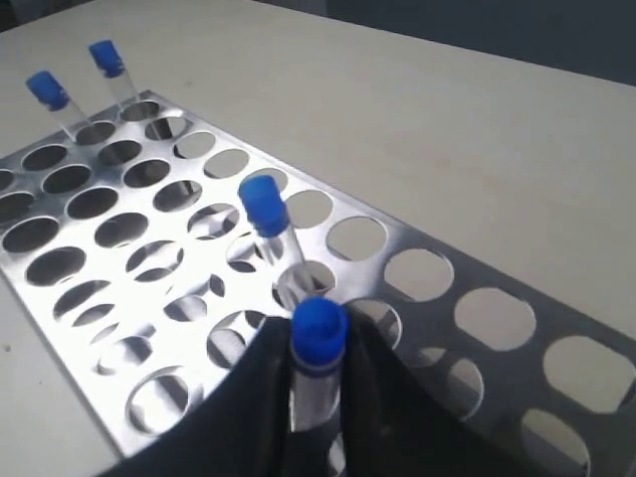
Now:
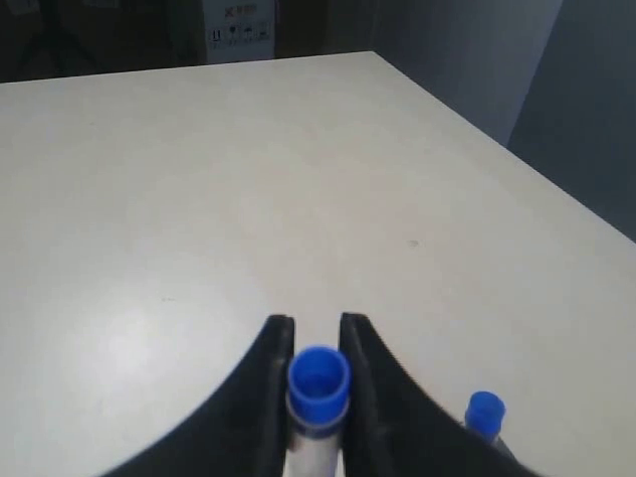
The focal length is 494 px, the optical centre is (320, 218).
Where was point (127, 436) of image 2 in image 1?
out of view
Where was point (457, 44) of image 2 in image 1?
out of view
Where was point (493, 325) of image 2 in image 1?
[252, 109]
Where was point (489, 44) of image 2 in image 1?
out of view
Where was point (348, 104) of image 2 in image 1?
[135, 18]
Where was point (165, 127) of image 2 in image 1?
out of view
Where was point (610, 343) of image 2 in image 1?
[343, 90]
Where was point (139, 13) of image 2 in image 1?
out of view
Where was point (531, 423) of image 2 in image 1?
[274, 148]
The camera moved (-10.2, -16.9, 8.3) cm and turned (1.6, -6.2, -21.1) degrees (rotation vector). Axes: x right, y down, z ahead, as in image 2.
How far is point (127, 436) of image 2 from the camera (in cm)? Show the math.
Match in image 1: out of view, so can't triangulate
Depth by eye ≈ 27.4 cm
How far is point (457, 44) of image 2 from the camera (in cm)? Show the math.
Match in image 1: out of view, so can't triangulate
Depth by eye ≈ 109.4 cm
